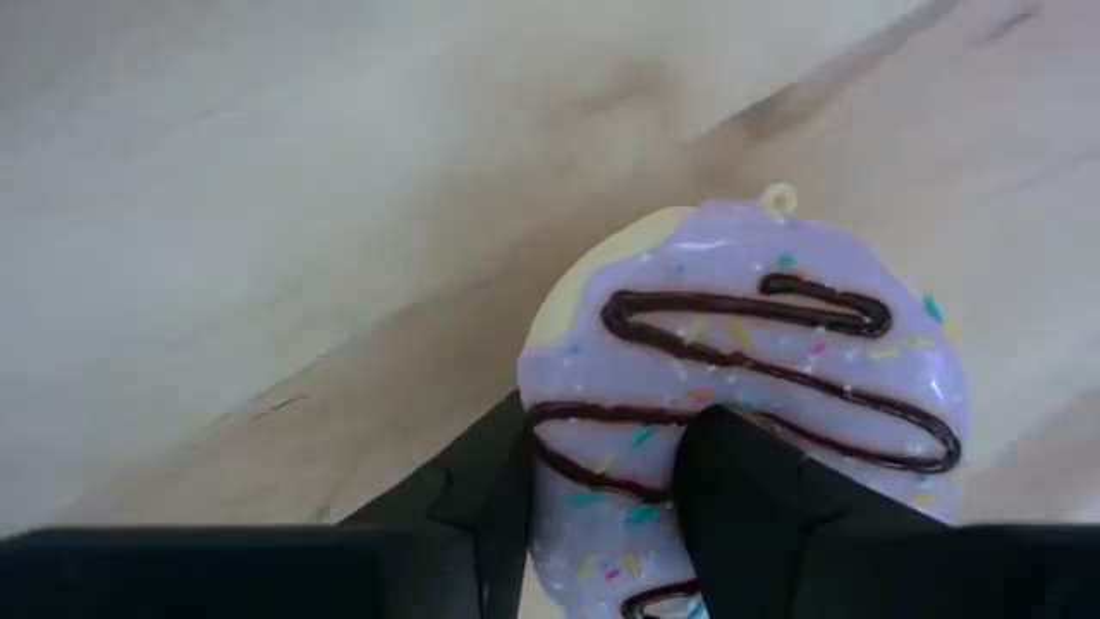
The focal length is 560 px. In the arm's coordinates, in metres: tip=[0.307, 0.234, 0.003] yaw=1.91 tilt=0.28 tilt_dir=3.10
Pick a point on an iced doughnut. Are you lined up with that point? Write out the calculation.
Iced doughnut: pixel (731, 306)
Spot straight below the gripper: (605, 412)
Error right in the picture ≈ 0.014 m
Error up in the picture ≈ 0.023 m
Picture right, in the arm's axes = (cos(yaw), sin(yaw)) = (cos(1.91), sin(1.91)) = (-0.333, 0.943)
Picture up, in the arm's axes = (-sin(yaw), cos(yaw)) = (-0.943, -0.333)
Move = error right × picture right + error up × picture up = 0.014 × (-0.333, 0.943) + 0.023 × (-0.943, -0.333) = (-0.026, 0.006) m
Target = tip + move = (0.307, 0.234) + (-0.026, 0.006) = (0.281, 0.240) m
Length of the move = √((-0.026)² + 0.006²) = 0.027 m
Lined up (within 0.02 m)? 0.027 ≥ 0.02, so no
